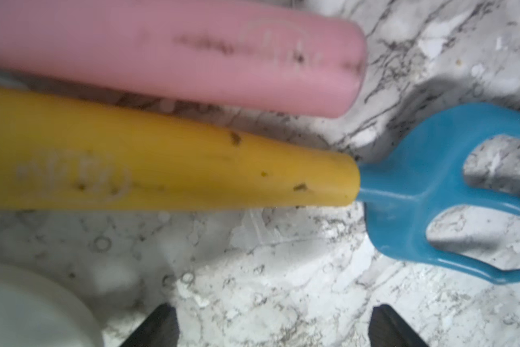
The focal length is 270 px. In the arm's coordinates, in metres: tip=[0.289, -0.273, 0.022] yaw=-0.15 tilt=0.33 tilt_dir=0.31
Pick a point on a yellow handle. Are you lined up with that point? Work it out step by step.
Yellow handle: at (63, 165)
Spot straight below the gripper: (258, 288)
Gap right in the picture ≈ -0.047 m
Gap up in the picture ≈ 0.061 m
Picture right, in the arm's axes = (cos(yaw), sin(yaw)) = (cos(-0.15), sin(-0.15)) = (0.989, -0.149)
Picture up, in the arm's axes = (-sin(yaw), cos(yaw)) = (0.149, 0.989)
Move = gap right · picture right + gap up · picture up = -0.047 · (0.989, -0.149) + 0.061 · (0.149, 0.989) = (-0.037, 0.067) m
Target = tip + move = (0.289, -0.273) + (-0.037, 0.067) = (0.252, -0.206) m
Length of the move = √((-0.037)² + 0.067²) = 0.077 m
Lined up (within 0.02 m)? 0.077 ≥ 0.02, so no
